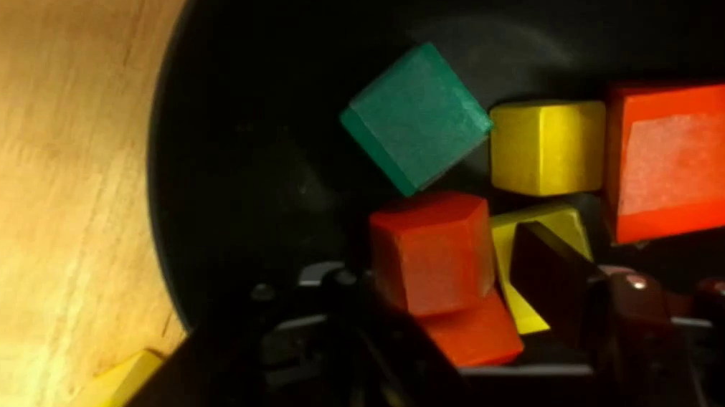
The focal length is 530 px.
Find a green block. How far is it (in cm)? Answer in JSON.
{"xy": [415, 118], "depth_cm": 14.8}
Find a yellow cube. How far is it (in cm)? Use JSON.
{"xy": [548, 132], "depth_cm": 15.1}
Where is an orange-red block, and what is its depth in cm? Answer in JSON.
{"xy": [689, 132], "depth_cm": 13.6}
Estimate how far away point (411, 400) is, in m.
0.078
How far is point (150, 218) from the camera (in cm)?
11.8
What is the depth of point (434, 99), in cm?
14.7
